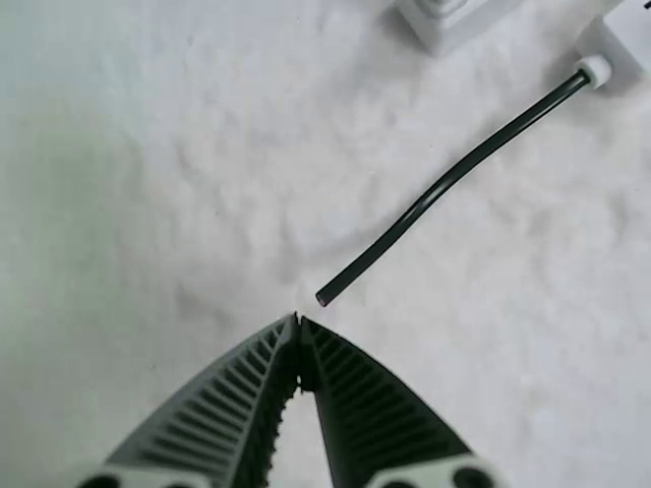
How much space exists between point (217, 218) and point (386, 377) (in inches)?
3.44

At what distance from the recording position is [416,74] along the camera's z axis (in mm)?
155

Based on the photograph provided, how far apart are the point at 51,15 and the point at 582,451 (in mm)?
236

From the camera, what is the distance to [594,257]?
147mm

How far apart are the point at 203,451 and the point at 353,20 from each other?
139 millimetres

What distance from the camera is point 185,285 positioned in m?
0.16

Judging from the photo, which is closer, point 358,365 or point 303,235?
point 358,365

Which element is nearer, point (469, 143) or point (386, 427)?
point (386, 427)

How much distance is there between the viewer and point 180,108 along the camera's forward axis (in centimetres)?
16.4

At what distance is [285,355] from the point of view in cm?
11.2

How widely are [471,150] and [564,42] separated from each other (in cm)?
4.5

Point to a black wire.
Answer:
(438,188)

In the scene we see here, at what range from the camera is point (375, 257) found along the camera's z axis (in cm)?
14.9

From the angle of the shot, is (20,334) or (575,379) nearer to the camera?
(575,379)

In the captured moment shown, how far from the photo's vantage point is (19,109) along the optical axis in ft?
0.56

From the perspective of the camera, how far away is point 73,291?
0.17 metres

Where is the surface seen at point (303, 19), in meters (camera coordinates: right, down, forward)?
(-0.004, -0.075, 0.160)

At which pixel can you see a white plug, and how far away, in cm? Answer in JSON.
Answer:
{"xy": [622, 47], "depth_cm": 14.3}

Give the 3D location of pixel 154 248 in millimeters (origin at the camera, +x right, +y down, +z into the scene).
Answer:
(-57, 3, 163)
